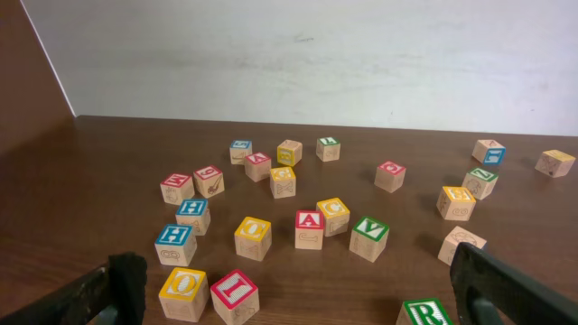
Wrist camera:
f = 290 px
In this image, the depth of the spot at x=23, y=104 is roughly 565 mm.
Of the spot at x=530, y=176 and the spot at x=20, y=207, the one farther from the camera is the spot at x=530, y=176.
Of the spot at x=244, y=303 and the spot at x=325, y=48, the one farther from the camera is the spot at x=325, y=48.
